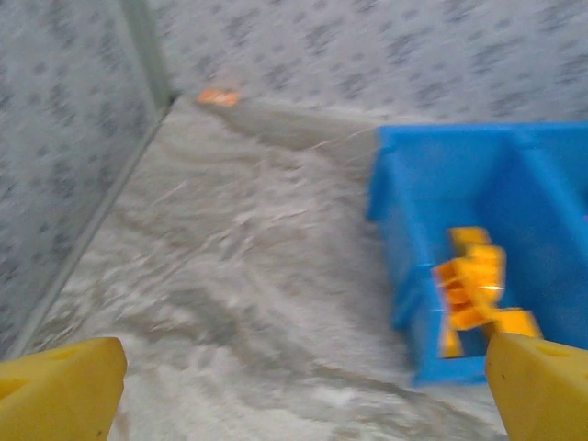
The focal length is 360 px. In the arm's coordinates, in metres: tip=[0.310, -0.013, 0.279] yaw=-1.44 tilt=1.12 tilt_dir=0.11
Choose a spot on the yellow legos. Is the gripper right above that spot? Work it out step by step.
Yellow legos: pixel (472, 285)
Spot straight below the gripper: below the picture
Gap right in the picture ≈ 0.171 m
Gap up in the picture ≈ 0.136 m
Picture right, in the arm's axes = (cos(yaw), sin(yaw)) = (cos(-1.44), sin(-1.44)) = (0.130, -0.991)
Picture up, in the arm's axes = (-sin(yaw), cos(yaw)) = (0.991, 0.130)
Move = gap right × picture right + gap up × picture up = 0.171 × (0.130, -0.991) + 0.136 × (0.991, 0.130) = (0.157, -0.152) m
New position = tip + move = (0.310, -0.013) + (0.157, -0.152) = (0.467, -0.165) m
Distance to move = √(0.157² + (-0.152)²) = 0.219 m
Lined up (within 0.02 m)? 0.219 ≥ 0.02, so no
